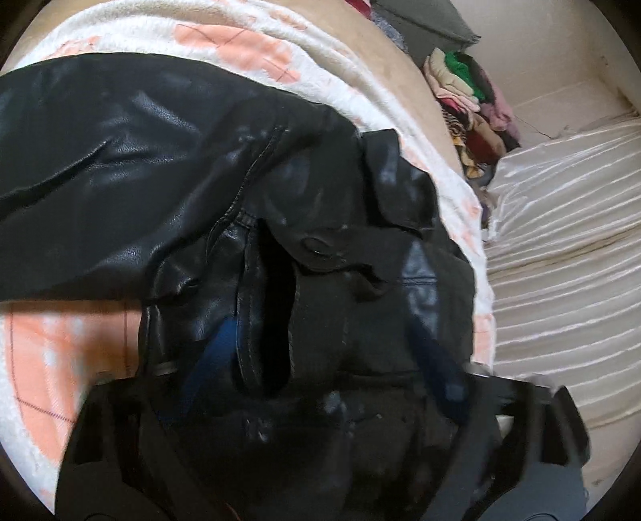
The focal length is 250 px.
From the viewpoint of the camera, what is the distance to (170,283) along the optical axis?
0.295ft

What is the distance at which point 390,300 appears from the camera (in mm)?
201

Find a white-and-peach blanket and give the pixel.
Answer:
(240, 40)

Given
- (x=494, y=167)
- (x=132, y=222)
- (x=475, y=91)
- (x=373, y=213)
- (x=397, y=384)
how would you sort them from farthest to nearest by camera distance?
1. (x=494, y=167)
2. (x=475, y=91)
3. (x=373, y=213)
4. (x=397, y=384)
5. (x=132, y=222)

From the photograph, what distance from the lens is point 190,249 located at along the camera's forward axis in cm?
10.0

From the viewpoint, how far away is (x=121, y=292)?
7.5 cm

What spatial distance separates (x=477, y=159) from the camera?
1538 mm

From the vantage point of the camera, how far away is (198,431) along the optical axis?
0.276ft

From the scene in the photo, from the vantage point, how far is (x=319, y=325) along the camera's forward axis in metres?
0.133

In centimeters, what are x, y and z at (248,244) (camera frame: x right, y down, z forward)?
(-4.0, -0.6, 13.3)

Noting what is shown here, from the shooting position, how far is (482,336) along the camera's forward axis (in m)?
0.499

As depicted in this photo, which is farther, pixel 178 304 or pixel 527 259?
pixel 527 259

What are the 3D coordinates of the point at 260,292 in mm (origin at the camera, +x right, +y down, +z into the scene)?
(-34, 20, 134)

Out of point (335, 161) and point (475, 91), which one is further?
point (475, 91)

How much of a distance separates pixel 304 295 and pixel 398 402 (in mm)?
159

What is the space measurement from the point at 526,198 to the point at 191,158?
215.1cm

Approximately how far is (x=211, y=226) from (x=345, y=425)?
0.518 feet

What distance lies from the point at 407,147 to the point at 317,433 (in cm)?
43.2
